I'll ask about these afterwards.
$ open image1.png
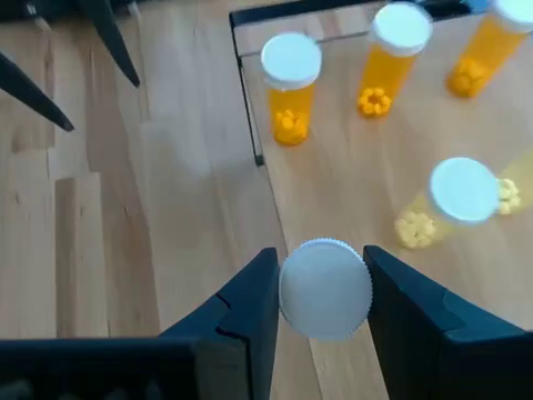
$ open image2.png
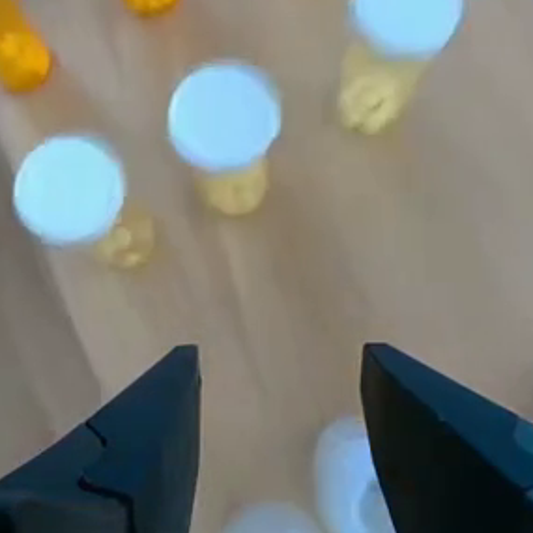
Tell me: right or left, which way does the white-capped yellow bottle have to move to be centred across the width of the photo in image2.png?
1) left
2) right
1
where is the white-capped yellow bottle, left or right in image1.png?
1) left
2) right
2
